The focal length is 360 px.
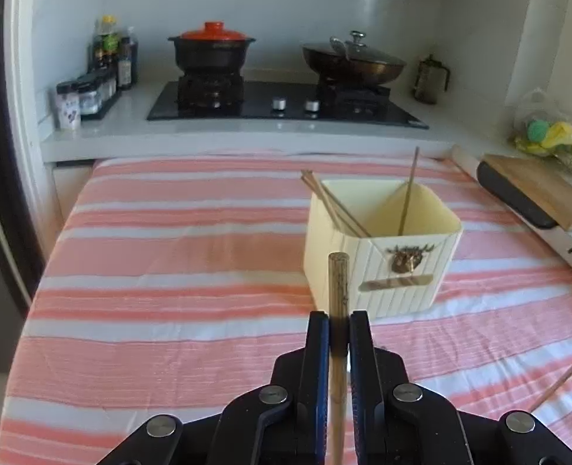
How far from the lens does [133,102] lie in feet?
2.988

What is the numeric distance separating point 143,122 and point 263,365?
0.654m

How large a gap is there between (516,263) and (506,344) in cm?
20.4

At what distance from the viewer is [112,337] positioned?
0.365m

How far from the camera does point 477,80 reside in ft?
3.352

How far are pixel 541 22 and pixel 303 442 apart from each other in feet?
4.083

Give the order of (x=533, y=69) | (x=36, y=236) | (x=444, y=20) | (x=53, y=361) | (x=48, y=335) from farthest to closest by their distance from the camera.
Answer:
1. (x=444, y=20)
2. (x=533, y=69)
3. (x=36, y=236)
4. (x=48, y=335)
5. (x=53, y=361)

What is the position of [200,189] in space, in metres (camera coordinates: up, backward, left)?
(0.076, -0.642, 0.156)

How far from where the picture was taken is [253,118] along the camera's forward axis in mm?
840

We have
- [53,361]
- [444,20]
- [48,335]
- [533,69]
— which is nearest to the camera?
[53,361]

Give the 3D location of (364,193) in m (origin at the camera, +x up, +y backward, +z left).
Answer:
(0.050, -0.463, -0.102)

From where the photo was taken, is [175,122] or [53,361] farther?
[175,122]

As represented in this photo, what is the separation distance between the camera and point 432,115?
1102 mm

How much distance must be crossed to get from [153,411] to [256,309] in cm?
17.3

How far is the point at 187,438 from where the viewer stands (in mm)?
67

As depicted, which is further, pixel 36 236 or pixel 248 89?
pixel 248 89

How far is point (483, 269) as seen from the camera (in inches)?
20.29

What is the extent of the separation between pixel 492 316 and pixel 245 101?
31.96 inches

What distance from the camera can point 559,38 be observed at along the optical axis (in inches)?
31.51

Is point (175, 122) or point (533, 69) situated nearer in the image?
point (175, 122)

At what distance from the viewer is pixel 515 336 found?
1.314 ft

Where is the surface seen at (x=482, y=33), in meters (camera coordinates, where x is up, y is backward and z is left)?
(0.679, -0.962, -0.640)

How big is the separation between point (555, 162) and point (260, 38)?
3.518ft
